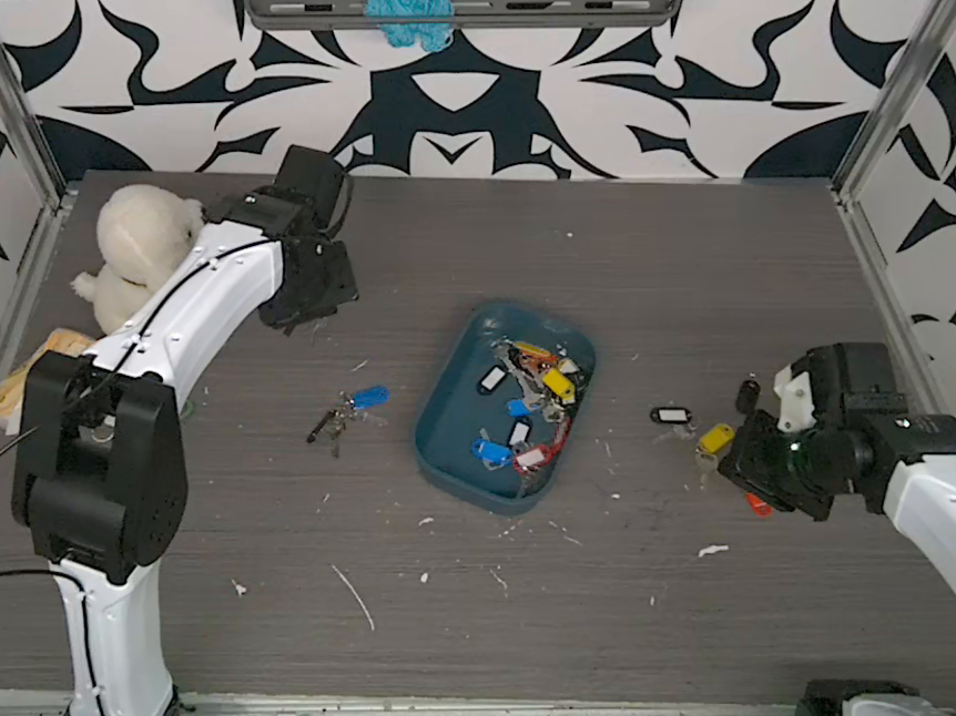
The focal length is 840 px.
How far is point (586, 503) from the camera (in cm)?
92.4
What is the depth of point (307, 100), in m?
1.152
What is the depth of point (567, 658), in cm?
82.6
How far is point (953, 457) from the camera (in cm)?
58.0
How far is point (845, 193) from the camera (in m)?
1.263
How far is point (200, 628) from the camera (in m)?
0.849
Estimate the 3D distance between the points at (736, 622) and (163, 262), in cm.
70.2
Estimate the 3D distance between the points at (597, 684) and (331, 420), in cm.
38.7
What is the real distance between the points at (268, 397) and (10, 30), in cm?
56.4
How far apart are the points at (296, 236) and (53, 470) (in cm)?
25.4
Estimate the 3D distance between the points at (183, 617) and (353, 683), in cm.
18.6
